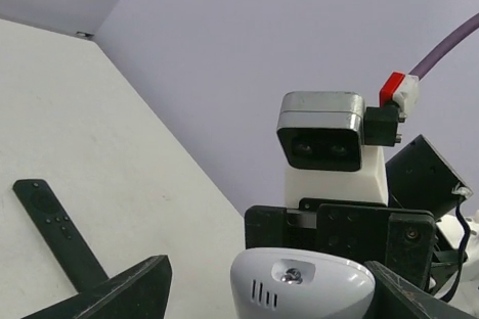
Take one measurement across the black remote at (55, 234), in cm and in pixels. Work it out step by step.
Physical span ≈ 3.7 cm
Edges: (45, 241), (73, 223)
Span in pixels = sqrt((73 - 45)^2 + (241 - 223)^2) = 33 px
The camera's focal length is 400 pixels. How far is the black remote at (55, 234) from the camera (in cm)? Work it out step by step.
Distance from the camera = focal length * physical span / span in pixels = 400 * 3.7 / 33 = 44.8 cm
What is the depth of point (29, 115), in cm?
53.9
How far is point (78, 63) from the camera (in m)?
0.72
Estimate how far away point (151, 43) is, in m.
0.84
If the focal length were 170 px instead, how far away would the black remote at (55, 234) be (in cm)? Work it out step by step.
Distance from the camera = focal length * physical span / span in pixels = 170 * 3.7 / 33 = 19.1 cm
